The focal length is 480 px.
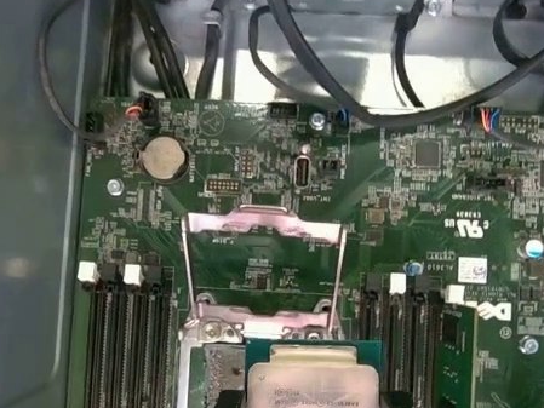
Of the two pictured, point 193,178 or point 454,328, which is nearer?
point 454,328

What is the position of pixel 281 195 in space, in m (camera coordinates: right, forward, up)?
(0.005, 0.226, 0.004)

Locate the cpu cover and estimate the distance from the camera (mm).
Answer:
(261,219), 224 mm

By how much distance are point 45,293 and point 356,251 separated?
13.8 cm

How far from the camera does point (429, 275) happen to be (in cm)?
21.4

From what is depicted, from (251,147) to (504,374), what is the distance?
0.16m

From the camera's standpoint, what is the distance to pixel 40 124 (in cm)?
19.9

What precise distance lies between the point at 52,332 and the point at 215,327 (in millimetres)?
72

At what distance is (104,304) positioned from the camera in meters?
0.22

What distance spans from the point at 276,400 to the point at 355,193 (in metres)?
0.10

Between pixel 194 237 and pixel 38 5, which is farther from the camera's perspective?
pixel 194 237

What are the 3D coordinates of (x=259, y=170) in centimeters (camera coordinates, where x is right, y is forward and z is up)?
(-0.6, 22.8, 1.6)

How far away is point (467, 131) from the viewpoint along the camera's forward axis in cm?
22.4

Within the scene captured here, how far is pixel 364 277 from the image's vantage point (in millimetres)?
219

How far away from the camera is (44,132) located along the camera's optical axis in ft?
0.66

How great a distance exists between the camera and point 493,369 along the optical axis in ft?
0.69

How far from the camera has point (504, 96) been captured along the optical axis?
23.5 cm
